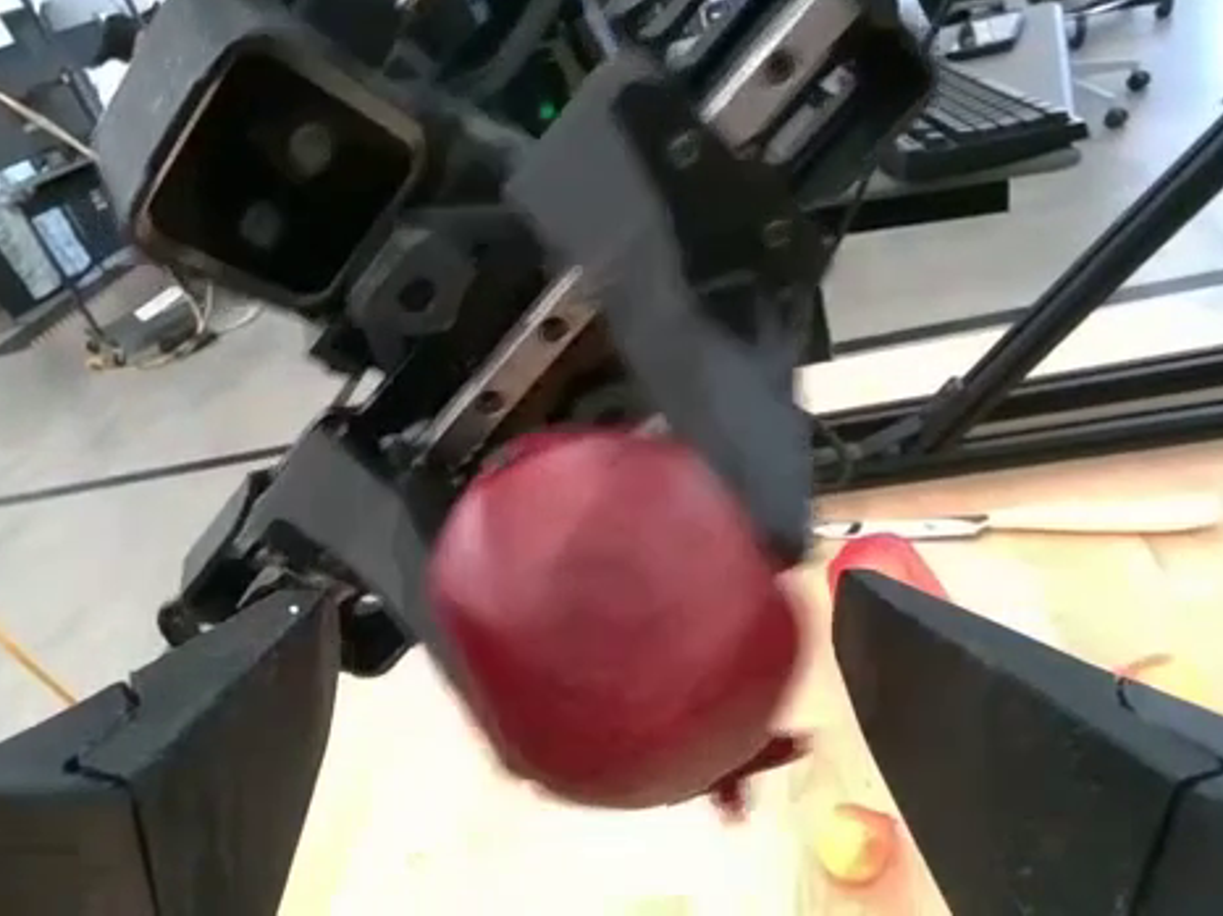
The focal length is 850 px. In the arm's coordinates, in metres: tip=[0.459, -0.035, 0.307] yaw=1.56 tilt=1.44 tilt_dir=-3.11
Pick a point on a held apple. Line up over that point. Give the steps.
Held apple: at (618, 615)
Spot straight below the gripper: (584, 599)
Gap right in the image: about 0.004 m
Gap up in the image: about -0.016 m
Image right, in the arm's axes = (cos(yaw), sin(yaw)) = (cos(1.56), sin(1.56)) = (0.011, 1.000)
Image up, in the arm's axes = (-sin(yaw), cos(yaw)) = (-1.000, 0.011)
Move = gap right * image right + gap up * image up = 0.004 * (0.011, 1.000) + (-0.016) * (-1.000, 0.011) = (0.016, 0.004) m
New position = tip + move = (0.459, -0.035) + (0.016, 0.004) = (0.475, -0.031) m
Distance to move = sqrt(0.016^2 + 0.004^2) = 0.016 m
Already lined up (within 0.02 m)? 0.016 < 0.02, so yes
